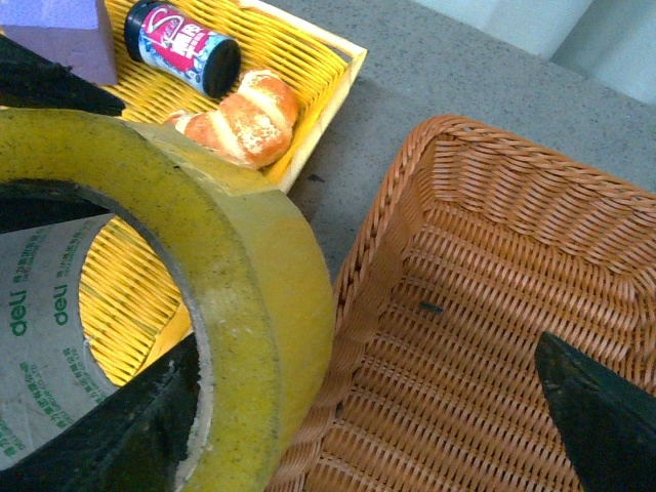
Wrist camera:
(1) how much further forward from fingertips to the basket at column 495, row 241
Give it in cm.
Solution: 19.1
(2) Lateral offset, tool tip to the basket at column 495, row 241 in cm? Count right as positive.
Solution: 11.6
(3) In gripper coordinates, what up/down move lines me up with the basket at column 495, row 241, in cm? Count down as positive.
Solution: 7.6
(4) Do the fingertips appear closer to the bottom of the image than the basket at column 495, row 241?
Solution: yes
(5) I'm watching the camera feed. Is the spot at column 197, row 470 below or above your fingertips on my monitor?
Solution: below
